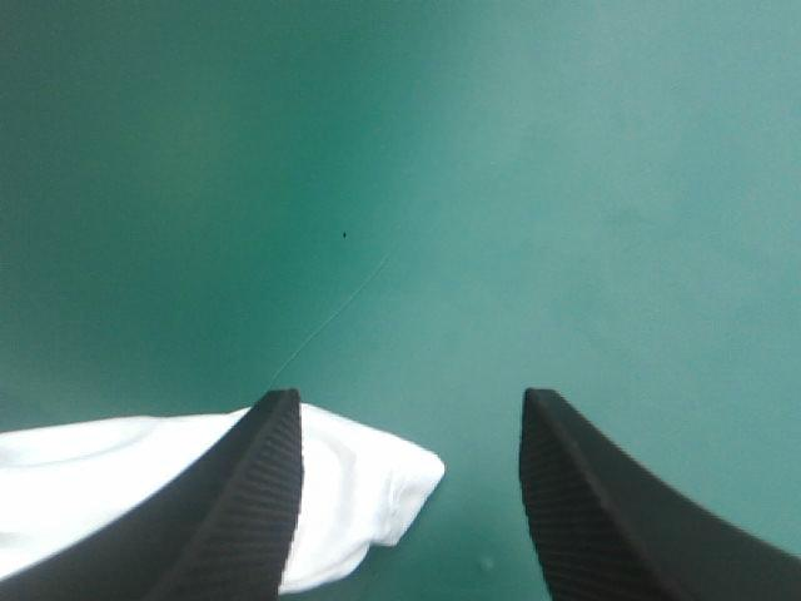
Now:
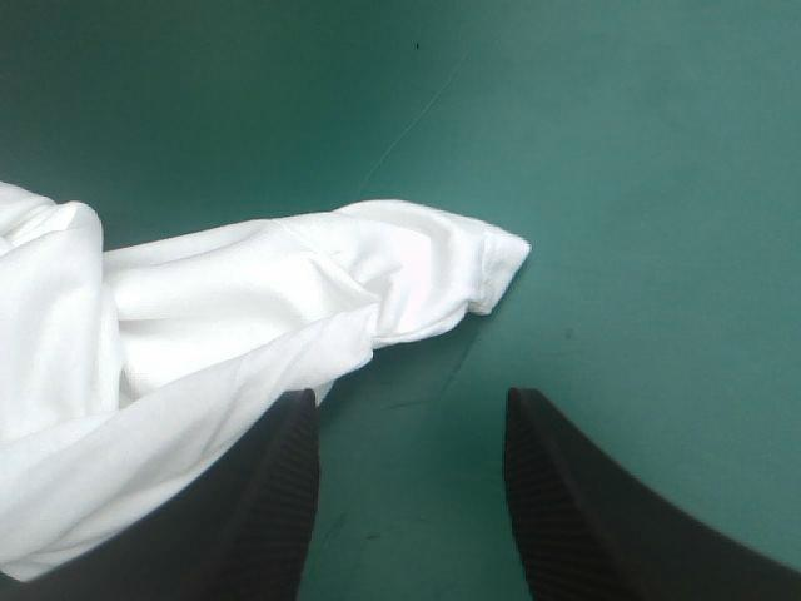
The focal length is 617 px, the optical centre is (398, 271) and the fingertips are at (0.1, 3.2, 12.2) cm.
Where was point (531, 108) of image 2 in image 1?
[454, 310]
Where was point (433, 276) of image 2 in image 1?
[337, 506]
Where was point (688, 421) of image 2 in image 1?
out of view
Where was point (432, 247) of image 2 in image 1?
[339, 469]
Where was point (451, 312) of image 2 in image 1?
[350, 554]
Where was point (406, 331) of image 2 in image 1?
[297, 577]
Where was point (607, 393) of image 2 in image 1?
out of view
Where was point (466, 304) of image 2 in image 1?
[368, 544]
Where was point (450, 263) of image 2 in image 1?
[354, 496]
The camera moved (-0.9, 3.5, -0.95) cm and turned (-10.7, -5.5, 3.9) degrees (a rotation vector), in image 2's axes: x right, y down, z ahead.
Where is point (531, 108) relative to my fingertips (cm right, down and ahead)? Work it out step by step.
Same point in image 1: (454, 310)
Lens distortion: small
Without the rotation = (454, 310) rotated by (10.7, 5.5, -3.9) degrees = (514, 188)
Shift in y = 188 − 108 = 80 px
Pixels from centre = 188 − 271 = -83 px
Depth = (focal length × move down − pixels from centre × move ahead) ÷ shift = (617 × 3.5 − (-83) × (-0.95)) ÷ 80 = (2159.5 − 78.85) ÷ 80 = 2080.65 ÷ 80 = 26.0 cm
Right of the camera = (x − centre x) × depth ÷ focal length = (531 − 398) × 26.0 ÷ 617 = 5.6 cm
Down from the camera = (y − centre y) × depth ÷ focal length = (108 − 271) × 26.0 ÷ 617 = -6.9 cm
Offset = (right, down, depth) − fingertips = (5.6, -6.9, 26.0) − (0.1, 3.2, 12.2) = (5.5, -10.1, 13.8) cm
Between the fingers? no
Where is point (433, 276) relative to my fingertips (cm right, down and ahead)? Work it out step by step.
Same point in image 1: (337, 506)
Lens distortion: small
Without the rotation = (337, 506) rotated by (10.7, 5.5, -3.9) degrees = (410, 382)
Shift in y = 382 − 276 = 106 px
Pixels from centre = 382 − 271 = 111 px
Depth = (focal length × move down − pixels from centre × move ahead) ÷ shift = (617 × 3.5 − 111 × (-0.95)) ÷ 106 = (2159.5 − (-105.45)) ÷ 106 = 2264.95 ÷ 106 = 21.4 cm
Right of the camera = (x − centre x) × depth ÷ focal length = (433 − 398) × 21.4 ÷ 617 = 1.2 cm
Down from the camera = (y − centre y) × depth ÷ focal length = (276 − 271) × 21.4 ÷ 617 = 0.2 cm
Offset = (right, down, depth) − fingertips = (1.2, 0.2, 21.4) − (0.1, 3.2, 12.2) = (1.1, -3.0, 9.2) cm
Between the fingers? no
